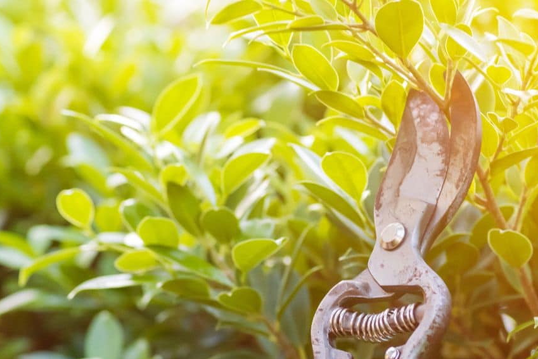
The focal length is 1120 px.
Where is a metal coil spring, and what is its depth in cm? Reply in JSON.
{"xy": [373, 323], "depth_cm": 40.1}
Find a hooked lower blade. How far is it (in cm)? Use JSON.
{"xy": [415, 169], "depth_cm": 42.5}
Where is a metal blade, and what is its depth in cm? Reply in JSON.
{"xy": [457, 157], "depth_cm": 40.8}
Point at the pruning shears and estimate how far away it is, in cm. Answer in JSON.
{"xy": [404, 243], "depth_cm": 41.6}
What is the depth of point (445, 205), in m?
0.412
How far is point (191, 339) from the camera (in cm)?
63.2
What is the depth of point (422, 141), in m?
0.422
